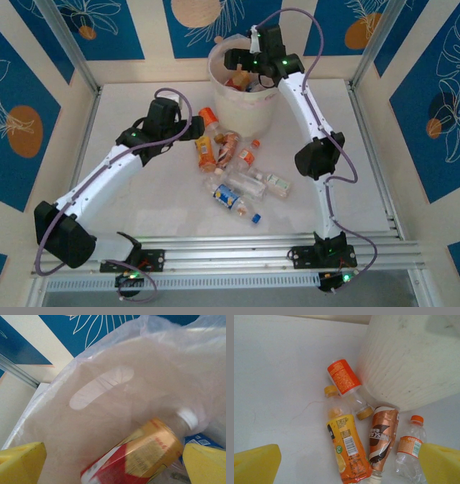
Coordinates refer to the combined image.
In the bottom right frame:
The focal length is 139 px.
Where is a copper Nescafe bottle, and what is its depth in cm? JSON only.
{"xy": [382, 436], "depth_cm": 28.9}
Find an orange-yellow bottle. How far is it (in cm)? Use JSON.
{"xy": [348, 450], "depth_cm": 25.9}
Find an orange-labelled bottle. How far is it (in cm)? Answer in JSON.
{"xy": [344, 377], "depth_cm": 31.7}
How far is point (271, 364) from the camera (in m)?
0.354
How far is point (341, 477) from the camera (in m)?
0.255
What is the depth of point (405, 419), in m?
0.378
